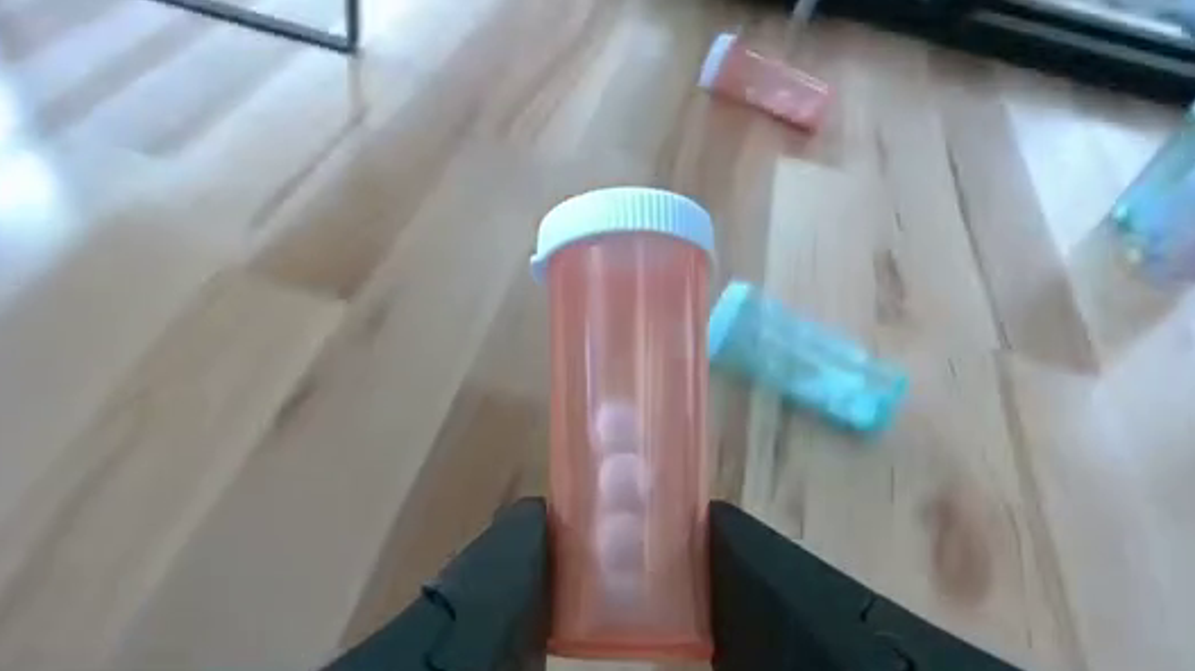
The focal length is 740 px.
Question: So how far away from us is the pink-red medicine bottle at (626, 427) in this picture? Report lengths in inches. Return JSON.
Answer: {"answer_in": 3.9}

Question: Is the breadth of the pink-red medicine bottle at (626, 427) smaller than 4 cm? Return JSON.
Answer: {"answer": true}

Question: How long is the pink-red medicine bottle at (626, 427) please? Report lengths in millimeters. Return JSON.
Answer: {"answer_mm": 66}

